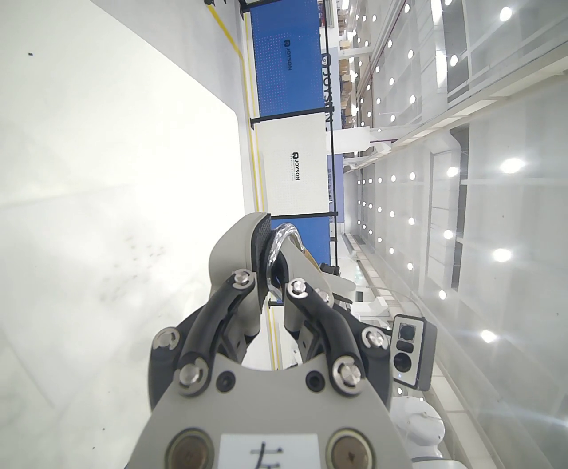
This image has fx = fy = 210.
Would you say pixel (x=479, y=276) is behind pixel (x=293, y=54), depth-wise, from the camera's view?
yes
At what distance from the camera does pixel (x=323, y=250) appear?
About 3.43 m.
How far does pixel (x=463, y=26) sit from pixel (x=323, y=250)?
About 9.36 m apart.
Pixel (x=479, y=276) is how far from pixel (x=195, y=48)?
They're about 9.23 m apart.
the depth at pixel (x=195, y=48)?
Somewhere near 1.67 m.
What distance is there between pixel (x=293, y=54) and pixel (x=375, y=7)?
About 10.74 m.
